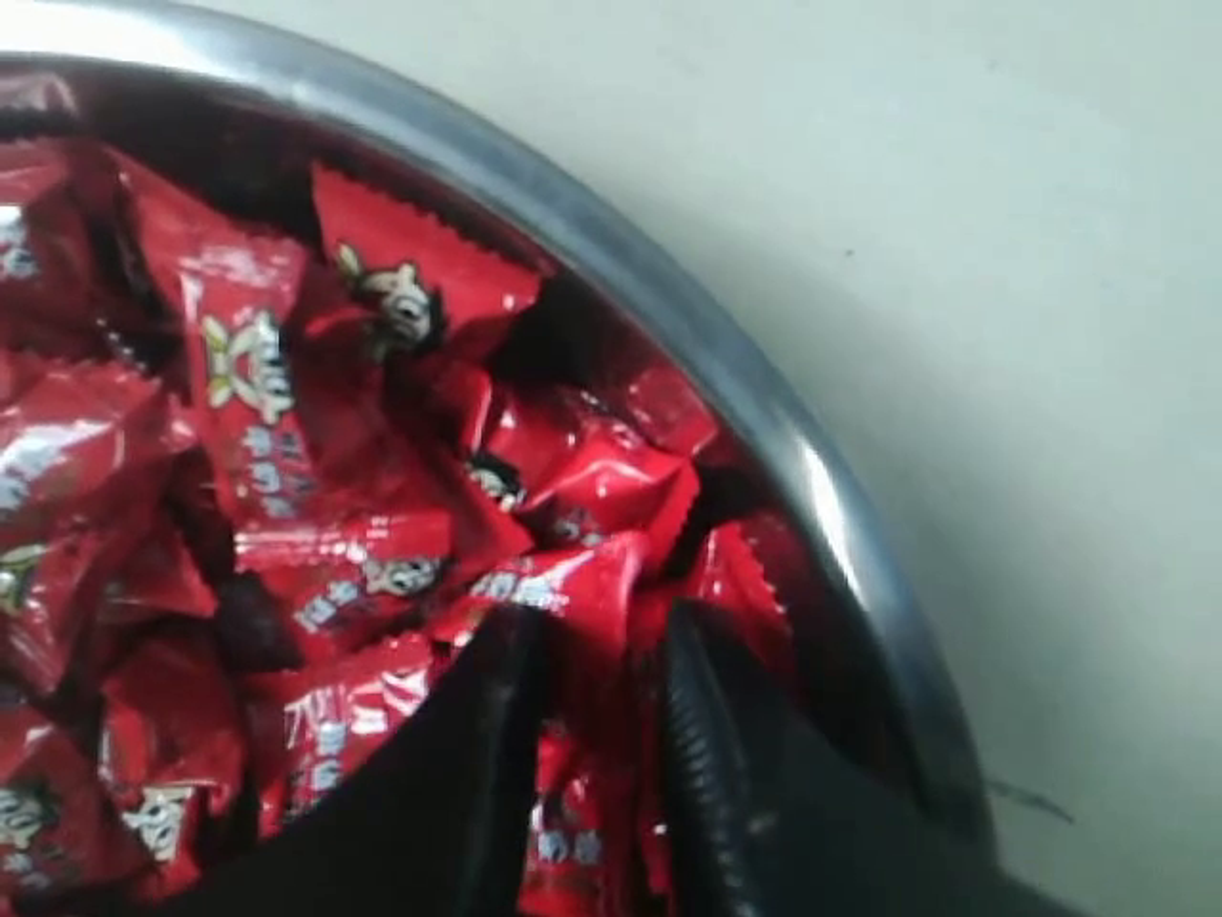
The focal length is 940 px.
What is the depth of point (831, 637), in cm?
10.9
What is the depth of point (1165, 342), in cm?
13.8
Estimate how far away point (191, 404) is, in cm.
11.5
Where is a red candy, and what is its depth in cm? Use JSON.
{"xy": [440, 291], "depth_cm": 11.6}
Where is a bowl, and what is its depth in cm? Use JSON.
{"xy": [222, 100], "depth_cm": 10.8}
